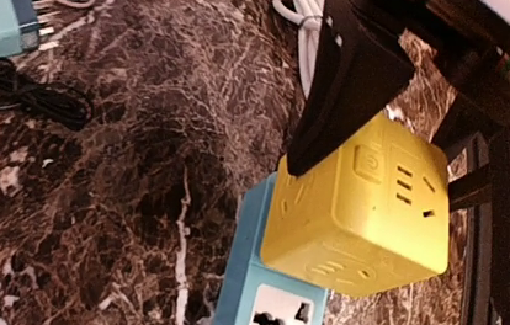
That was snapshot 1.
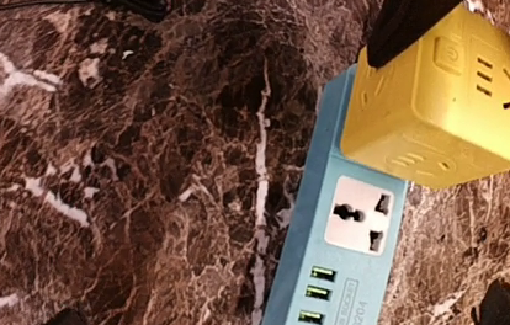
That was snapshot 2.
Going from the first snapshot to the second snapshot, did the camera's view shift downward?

yes

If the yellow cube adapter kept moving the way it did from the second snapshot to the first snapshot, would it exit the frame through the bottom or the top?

the bottom

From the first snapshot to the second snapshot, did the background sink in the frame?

no

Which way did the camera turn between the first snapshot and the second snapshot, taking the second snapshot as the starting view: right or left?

right

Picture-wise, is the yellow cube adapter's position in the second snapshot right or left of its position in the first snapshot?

right

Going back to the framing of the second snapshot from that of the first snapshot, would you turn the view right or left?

left

